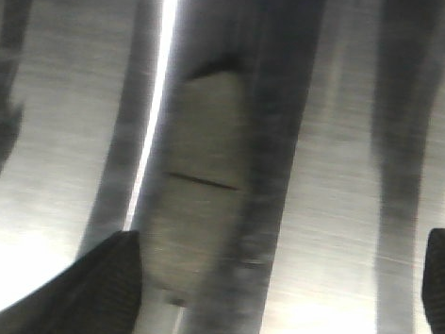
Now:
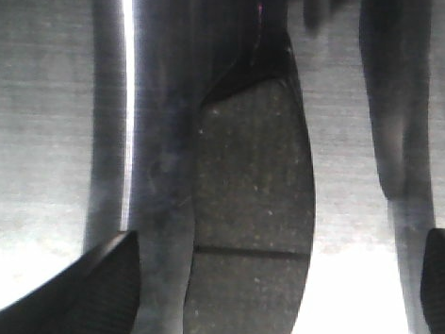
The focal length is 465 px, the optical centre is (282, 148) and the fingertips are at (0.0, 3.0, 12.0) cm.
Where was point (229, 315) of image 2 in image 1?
[183, 225]
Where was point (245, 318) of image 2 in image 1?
[195, 228]
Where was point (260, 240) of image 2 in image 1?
[212, 174]
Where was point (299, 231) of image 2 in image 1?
[237, 173]
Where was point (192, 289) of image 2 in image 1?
[159, 201]
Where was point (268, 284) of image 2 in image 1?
[212, 206]
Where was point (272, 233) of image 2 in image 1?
[220, 171]
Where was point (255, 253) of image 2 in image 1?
[207, 183]
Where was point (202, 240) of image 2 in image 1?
[172, 167]
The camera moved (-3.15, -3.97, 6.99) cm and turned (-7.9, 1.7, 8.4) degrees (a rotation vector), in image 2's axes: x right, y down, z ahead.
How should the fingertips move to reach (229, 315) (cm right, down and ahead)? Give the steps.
In image 1: (183, 225)
Lens distortion: small
Corrected for the turn = (183, 225) rotated by (7.9, -1.7, -8.4) degrees = (178, 175)
Shift in y = 175 - 315 = -140 px
Pixels from centre = 175 - 148 = 27 px
Depth = (focal length × move down - pixels from centre × move ahead) / shift = (465 × (-3.97) - 27 × 6.99) / (-140) = (-1846.05 - 188.73) / (-140) = -2034.78 / (-140) = 14.5 cm
Right of the camera = (x - centre x) × depth / focal length = (229 - 282) × 14.5 / 465 = -1.7 cm
Down from the camera = (y - centre y) × depth / focal length = (315 - 148) × 14.5 / 465 = 5.2 cm
From the fingertips = (right, down, depth) - fingertips = (-1.7, 5.2, 14.5) - (0.0, 3.0, 12.0) = (-1.7, 2.2, 2.5) cm
Between the fingers? no
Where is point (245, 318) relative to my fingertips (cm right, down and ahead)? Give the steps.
In image 1: (195, 228)
Lens distortion: small
Corrected for the turn = (195, 228) rotated by (7.9, -1.7, -8.4) degrees = (190, 176)
Shift in y = 176 - 318 = -142 px
Pixels from centre = 176 - 148 = 28 px
Depth = (focal length × move down - pixels from centre × move ahead) / shift = (465 × (-3.97) - 28 × 6.99) / (-142) = (-1846.05 - 195.72) / (-142) = -2041.77 / (-142) = 14.4 cm
Right of the camera = (x - centre x) × depth / focal length = (245 - 282) × 14.4 / 465 = -1.1 cm
Down from the camera = (y - centre y) × depth / focal length = (318 - 148) × 14.4 / 465 = 5.3 cm
From the fingertips = (right, down, depth) - fingertips = (-1.1, 5.3, 14.4) - (0.0, 3.0, 12.0) = (-1.1, 2.3, 2.4) cm
Between the fingers? no
